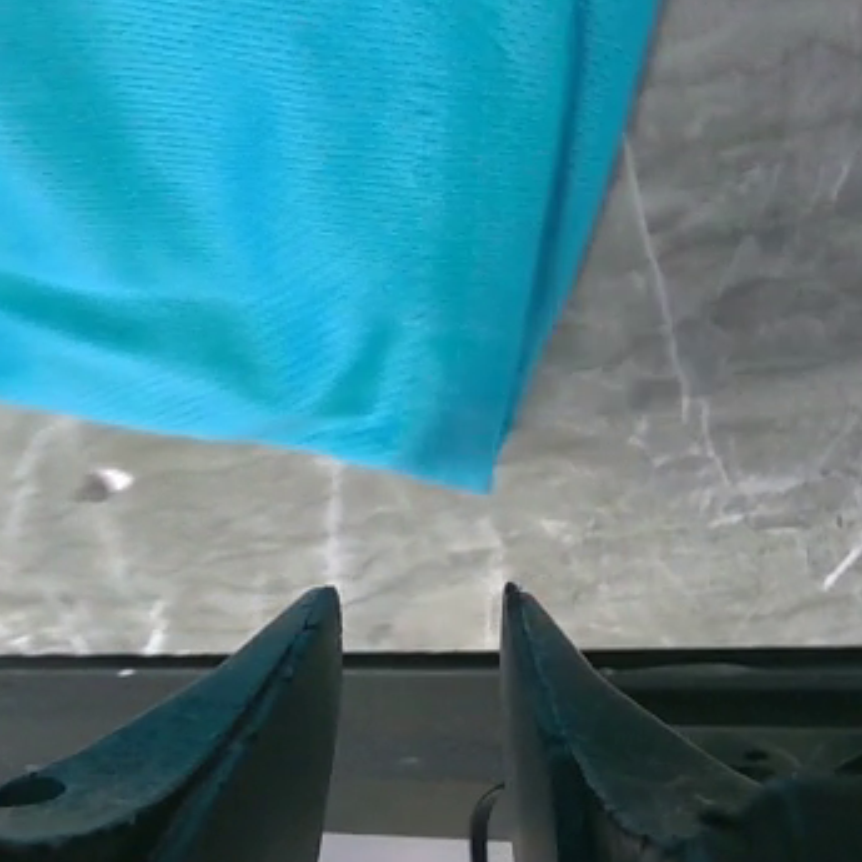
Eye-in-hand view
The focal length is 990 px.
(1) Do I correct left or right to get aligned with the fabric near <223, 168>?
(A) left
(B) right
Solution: (A) left
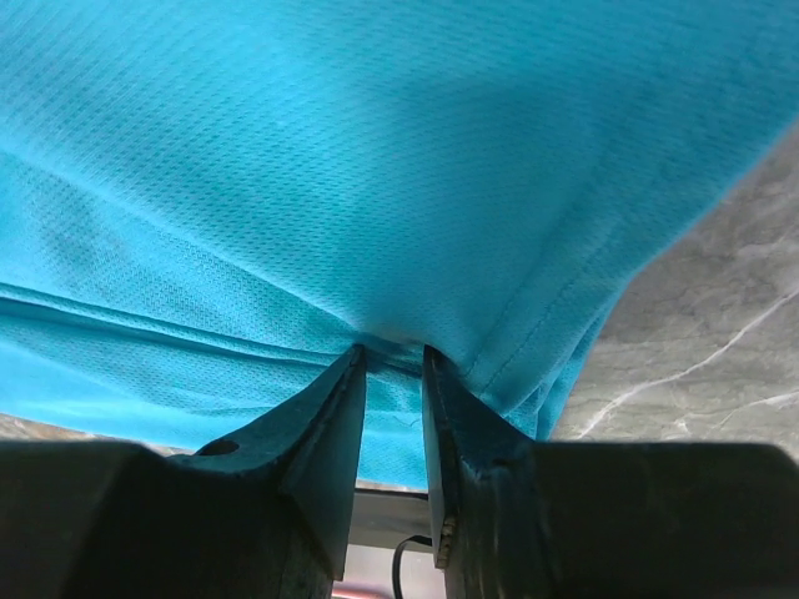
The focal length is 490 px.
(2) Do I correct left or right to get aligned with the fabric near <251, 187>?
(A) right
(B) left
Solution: (B) left
